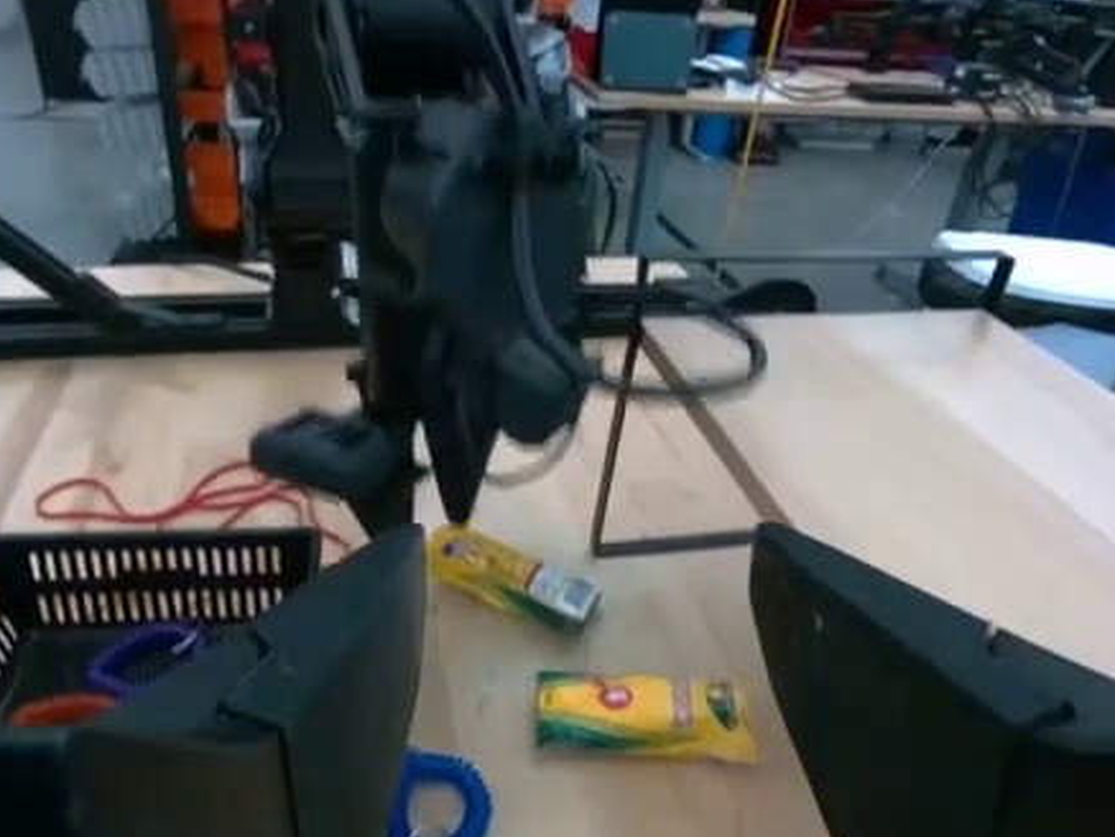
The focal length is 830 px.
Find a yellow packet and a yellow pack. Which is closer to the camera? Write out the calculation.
Yellow packet: at (623, 715), depth ≈ 35.3 cm
Yellow pack: at (478, 565), depth ≈ 42.7 cm
Compare the depths: 35.3 < 42.7
Closer to the camera: yellow packet
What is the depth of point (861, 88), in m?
2.310
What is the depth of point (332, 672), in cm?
6.8
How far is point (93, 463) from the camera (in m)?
0.522
